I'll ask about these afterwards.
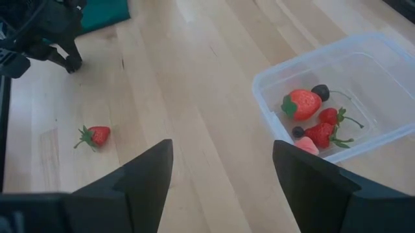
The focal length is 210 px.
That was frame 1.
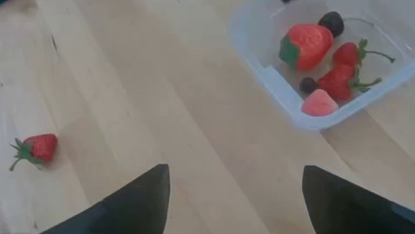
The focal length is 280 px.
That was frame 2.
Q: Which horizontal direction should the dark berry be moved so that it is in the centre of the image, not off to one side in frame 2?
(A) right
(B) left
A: B
